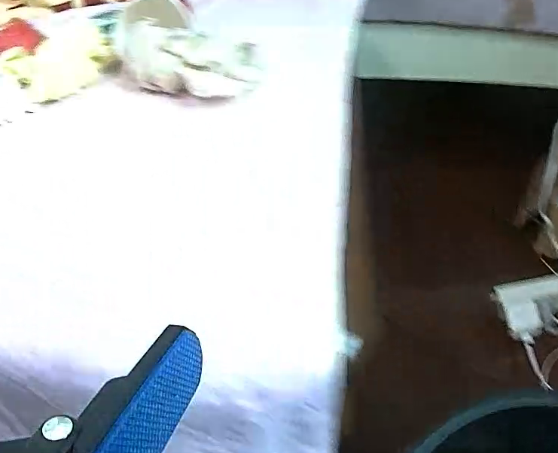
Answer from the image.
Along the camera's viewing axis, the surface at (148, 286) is 20.5 centimetres out.
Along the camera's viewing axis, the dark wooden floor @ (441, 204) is 86.2 centimetres out.
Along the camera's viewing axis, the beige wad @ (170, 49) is 32.6 centimetres out.
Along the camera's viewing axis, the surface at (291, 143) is 27.3 centimetres out.
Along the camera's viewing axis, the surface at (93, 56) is 36.3 centimetres out.
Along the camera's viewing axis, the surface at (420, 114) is 110.2 centimetres out.
